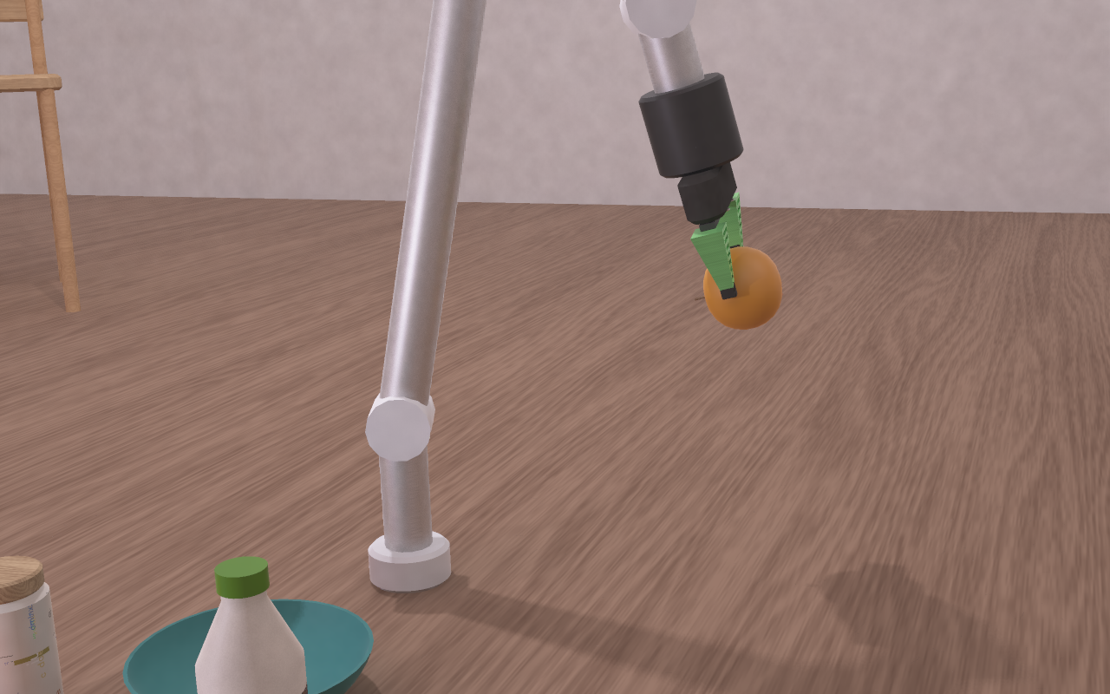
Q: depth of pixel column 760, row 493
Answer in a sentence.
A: The depth is 134.6 cm.
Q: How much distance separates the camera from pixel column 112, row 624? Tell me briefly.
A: About 107.9 cm.
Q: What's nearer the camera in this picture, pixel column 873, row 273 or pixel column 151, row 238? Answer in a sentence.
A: Pixel column 873, row 273 sits closer.
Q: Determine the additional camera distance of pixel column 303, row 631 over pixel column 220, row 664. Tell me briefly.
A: 30.0 cm behind.
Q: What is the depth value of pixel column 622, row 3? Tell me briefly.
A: Somewhere near 103.7 cm.
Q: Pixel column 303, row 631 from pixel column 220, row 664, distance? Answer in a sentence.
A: It's about 30.5 cm.
